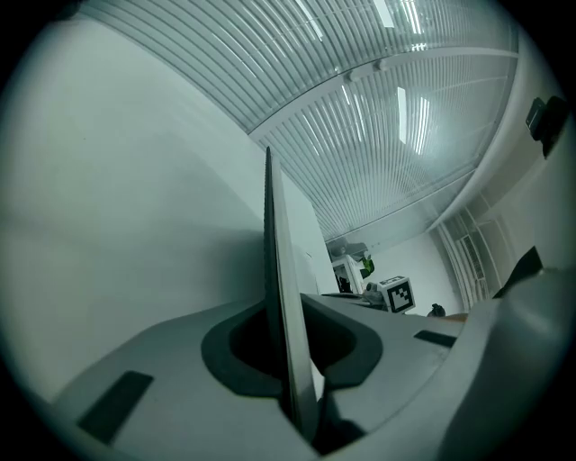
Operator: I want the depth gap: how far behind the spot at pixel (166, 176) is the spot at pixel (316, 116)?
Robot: 0.242 meters
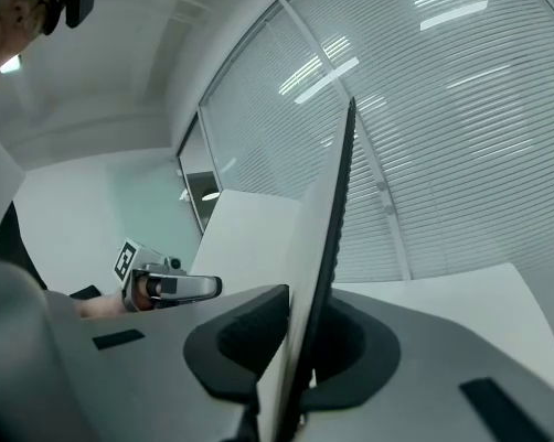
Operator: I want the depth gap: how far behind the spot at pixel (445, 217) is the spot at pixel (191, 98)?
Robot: 0.918 meters
